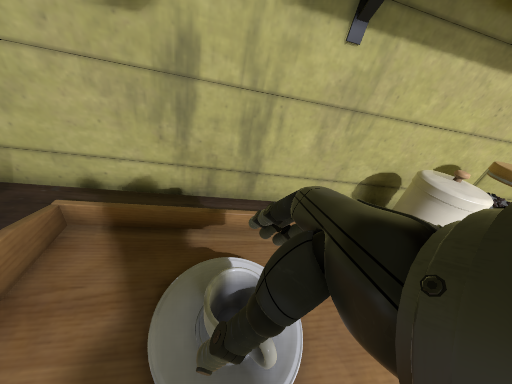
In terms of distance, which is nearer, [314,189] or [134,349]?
[314,189]

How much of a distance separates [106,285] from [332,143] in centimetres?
41.2

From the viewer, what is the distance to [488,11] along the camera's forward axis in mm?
307

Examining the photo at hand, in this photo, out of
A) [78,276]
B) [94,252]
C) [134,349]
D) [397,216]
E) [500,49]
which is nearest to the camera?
[397,216]

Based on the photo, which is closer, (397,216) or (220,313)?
(397,216)

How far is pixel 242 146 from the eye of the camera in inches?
14.52

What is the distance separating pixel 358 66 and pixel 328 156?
6.16 inches

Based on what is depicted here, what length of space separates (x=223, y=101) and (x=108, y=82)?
0.162 m

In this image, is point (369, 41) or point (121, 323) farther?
point (369, 41)

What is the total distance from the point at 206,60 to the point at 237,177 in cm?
20.0

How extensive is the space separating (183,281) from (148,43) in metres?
0.308

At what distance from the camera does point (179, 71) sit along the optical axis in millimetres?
290

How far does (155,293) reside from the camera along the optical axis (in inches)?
8.97

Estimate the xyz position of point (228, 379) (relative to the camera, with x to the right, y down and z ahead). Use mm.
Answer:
(-24, 161, 172)

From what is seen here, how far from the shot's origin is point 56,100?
0.287 meters

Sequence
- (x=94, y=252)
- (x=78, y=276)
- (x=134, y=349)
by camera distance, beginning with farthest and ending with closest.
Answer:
(x=94, y=252) → (x=78, y=276) → (x=134, y=349)

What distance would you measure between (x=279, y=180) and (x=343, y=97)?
0.189 meters

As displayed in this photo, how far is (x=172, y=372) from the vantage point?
164 millimetres

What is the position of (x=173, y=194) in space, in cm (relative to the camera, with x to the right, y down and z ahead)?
(-16.4, 0.5, 39.8)

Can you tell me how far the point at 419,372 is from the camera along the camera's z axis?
3.4 cm

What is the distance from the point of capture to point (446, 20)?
306mm

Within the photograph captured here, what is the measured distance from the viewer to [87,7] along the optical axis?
0.241 meters

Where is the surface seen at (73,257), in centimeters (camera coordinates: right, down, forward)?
(-22.2, 8.0, 24.4)
